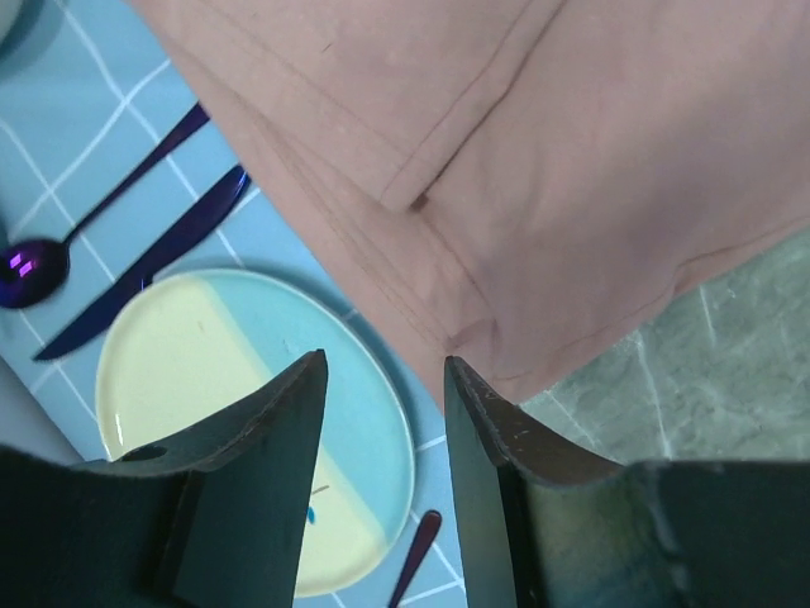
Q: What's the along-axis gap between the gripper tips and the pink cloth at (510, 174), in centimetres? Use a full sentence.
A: Along the gripper's pointing direction, the pink cloth at (510, 174) lies ahead of the fingertips by 11 centimeters.
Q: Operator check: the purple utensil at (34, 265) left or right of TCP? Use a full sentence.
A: Aligning the TCP with the purple utensil at (34, 265) requires a shift to the left.
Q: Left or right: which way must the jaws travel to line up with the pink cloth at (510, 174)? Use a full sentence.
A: In the photo, the pink cloth at (510, 174) is found to the right of the gripper.
